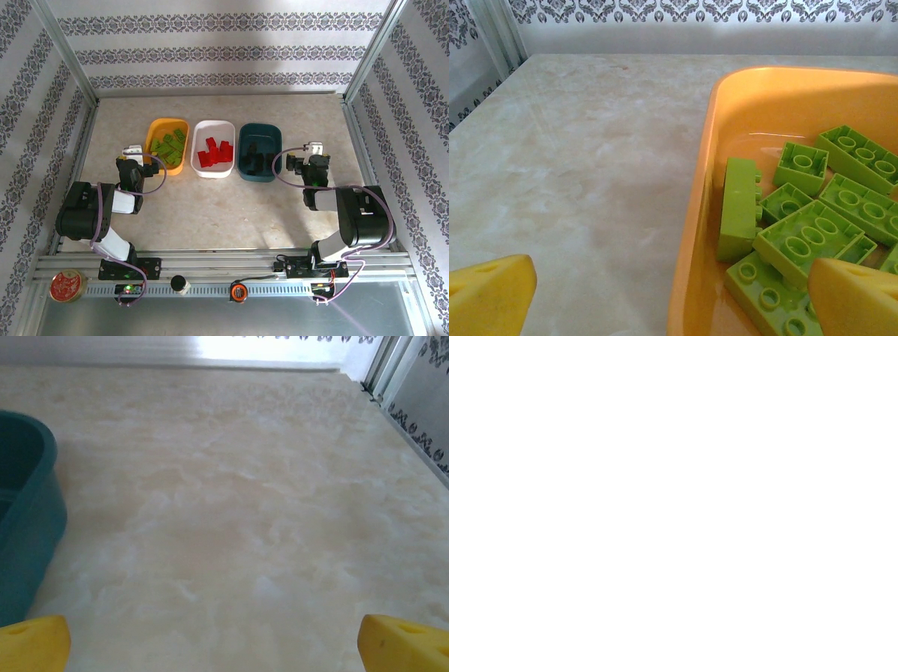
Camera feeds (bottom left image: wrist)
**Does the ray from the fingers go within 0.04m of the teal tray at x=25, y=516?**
No.

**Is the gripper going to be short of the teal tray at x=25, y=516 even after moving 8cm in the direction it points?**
No.

